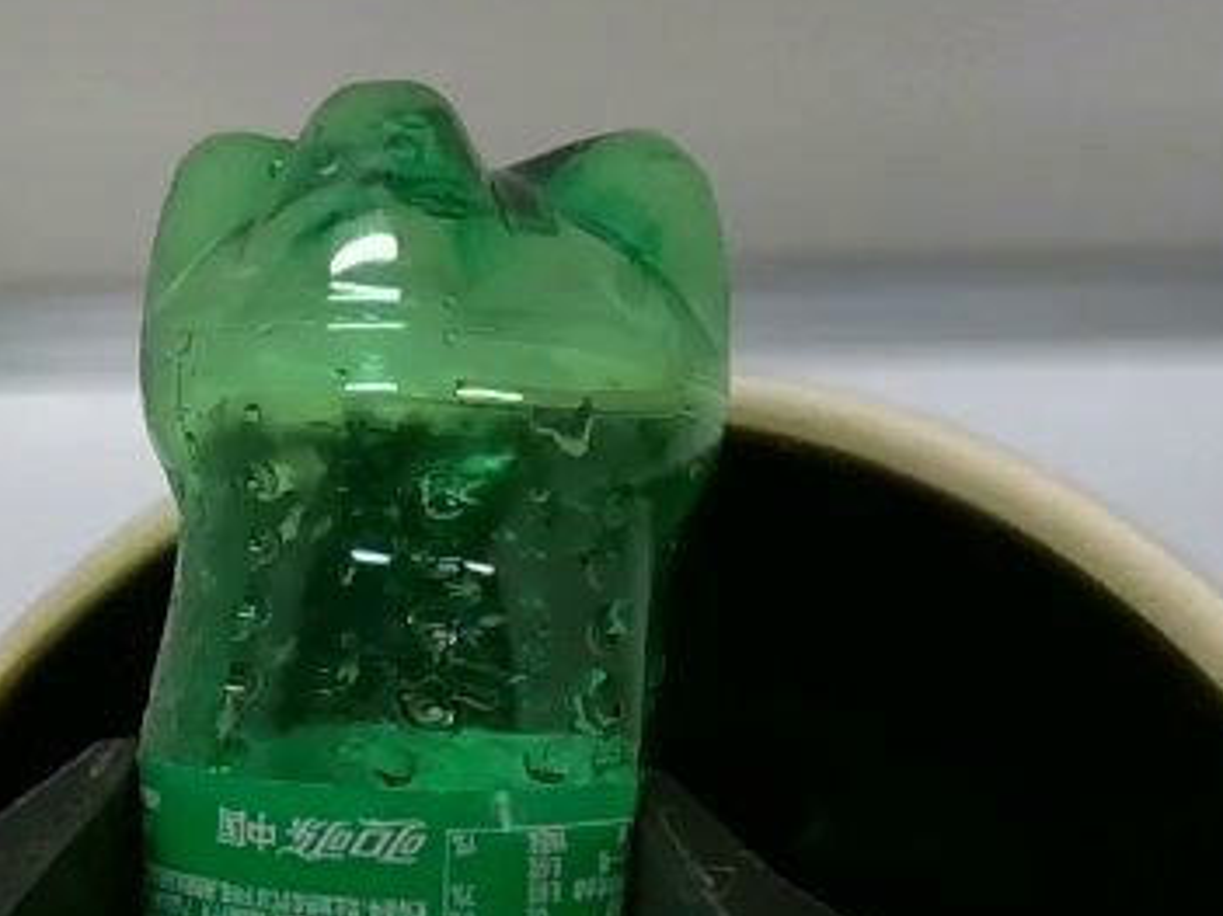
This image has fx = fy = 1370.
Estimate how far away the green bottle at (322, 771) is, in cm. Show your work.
Physical size ≈ 4.8 cm
Endpoints: (142, 766), (640, 781)
Apparent size = √((640 - 142)² + (781 - 766)²) = 498 px
Distance = focal length × physical size / apparent size = 1370 × 4.8 / 498 = 13.2 cm
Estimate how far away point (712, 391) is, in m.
0.144
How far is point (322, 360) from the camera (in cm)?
13.1
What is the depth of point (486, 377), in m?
0.130
